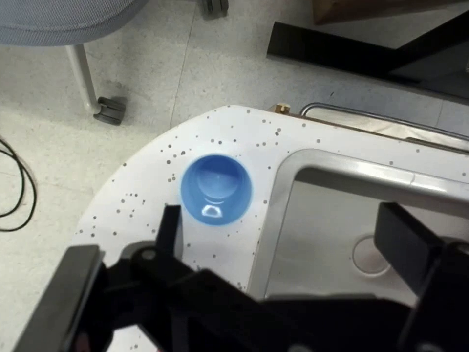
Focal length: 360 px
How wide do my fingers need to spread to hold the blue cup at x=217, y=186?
Probably around 6.1 cm.
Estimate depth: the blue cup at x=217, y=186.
Roughly 30.9 cm.
